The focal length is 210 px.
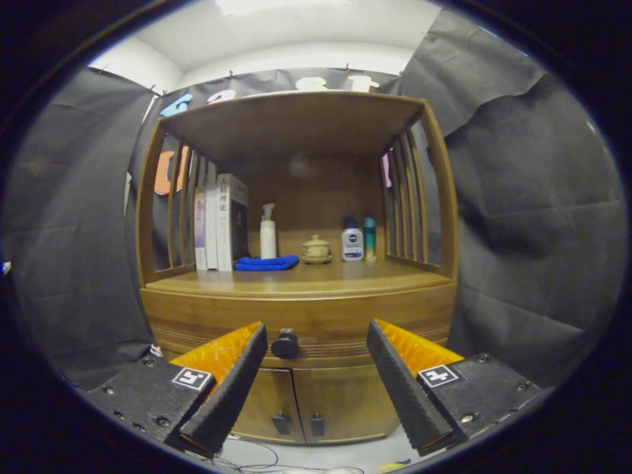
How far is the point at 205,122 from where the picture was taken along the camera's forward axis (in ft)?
1.150

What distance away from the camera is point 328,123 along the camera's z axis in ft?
1.378

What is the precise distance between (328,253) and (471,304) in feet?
2.200

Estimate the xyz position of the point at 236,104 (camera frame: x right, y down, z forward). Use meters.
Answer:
(-0.156, -0.297, 0.310)

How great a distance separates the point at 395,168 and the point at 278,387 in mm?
626

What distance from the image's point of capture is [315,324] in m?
0.280

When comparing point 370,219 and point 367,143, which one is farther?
point 370,219

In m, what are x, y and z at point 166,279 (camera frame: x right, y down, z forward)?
(-0.309, 0.098, 0.348)

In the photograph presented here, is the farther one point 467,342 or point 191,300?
point 467,342

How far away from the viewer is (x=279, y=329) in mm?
279

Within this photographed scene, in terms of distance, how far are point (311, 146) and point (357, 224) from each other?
30.3 cm

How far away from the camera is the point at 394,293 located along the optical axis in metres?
0.280

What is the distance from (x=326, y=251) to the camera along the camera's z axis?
0.581m

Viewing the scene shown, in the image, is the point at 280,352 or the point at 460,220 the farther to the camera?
the point at 460,220

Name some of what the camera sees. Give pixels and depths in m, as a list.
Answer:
- table (298, 280): 0.377 m
- blue cap (350, 224): 0.613 m
- wooden cabinet (298, 309): 0.280 m

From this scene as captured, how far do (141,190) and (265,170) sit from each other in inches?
16.60

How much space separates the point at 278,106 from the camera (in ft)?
1.120

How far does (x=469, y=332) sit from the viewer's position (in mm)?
616
